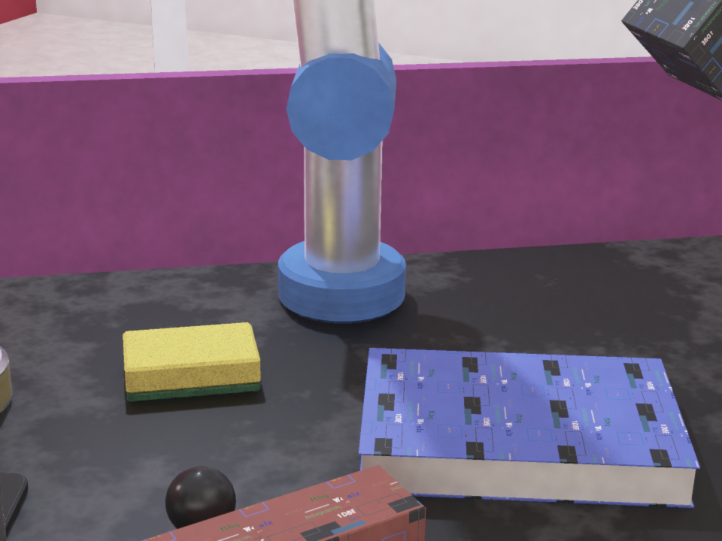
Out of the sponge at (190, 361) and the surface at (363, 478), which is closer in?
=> the surface at (363, 478)
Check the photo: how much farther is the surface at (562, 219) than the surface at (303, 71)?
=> approx. 16.2in
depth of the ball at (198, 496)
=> approx. 26.8in
